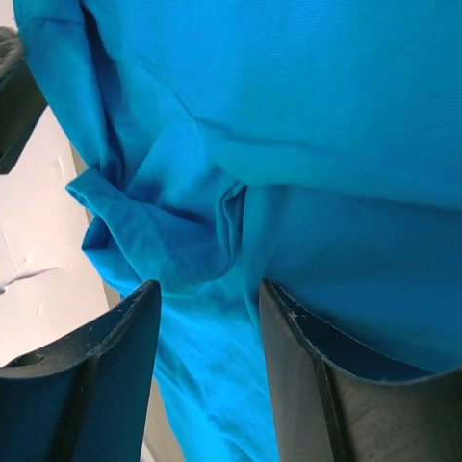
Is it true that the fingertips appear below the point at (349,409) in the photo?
No.

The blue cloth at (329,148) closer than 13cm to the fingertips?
Yes.

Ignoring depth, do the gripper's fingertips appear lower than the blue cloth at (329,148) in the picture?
Yes.

